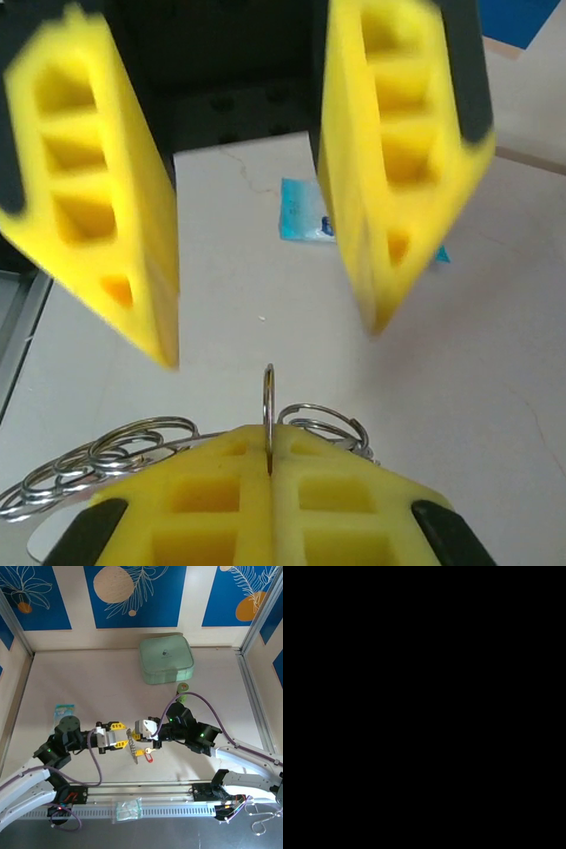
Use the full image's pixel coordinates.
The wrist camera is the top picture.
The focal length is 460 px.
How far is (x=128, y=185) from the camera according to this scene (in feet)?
0.266

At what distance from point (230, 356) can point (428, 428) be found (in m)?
0.165

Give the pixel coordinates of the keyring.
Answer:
[268,395]

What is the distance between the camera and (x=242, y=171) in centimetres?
48.9

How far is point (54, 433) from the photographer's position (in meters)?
0.277

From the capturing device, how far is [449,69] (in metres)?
0.085

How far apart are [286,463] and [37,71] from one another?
0.082m

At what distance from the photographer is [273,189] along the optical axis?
48.7 centimetres

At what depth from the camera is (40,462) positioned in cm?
26.5

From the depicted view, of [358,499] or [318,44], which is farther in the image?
[318,44]

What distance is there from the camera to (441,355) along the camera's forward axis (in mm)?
417

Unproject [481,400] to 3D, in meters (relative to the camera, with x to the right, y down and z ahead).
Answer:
(0.169, 0.100, 0.400)

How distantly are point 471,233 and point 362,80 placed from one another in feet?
1.671

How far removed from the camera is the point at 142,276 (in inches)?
3.17

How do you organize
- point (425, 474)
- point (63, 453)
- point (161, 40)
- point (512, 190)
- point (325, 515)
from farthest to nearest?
1. point (512, 190)
2. point (425, 474)
3. point (63, 453)
4. point (161, 40)
5. point (325, 515)

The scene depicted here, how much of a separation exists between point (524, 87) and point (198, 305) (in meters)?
0.588

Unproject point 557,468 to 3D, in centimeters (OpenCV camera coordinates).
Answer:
(22.2, 15.0, 38.1)

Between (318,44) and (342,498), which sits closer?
(342,498)
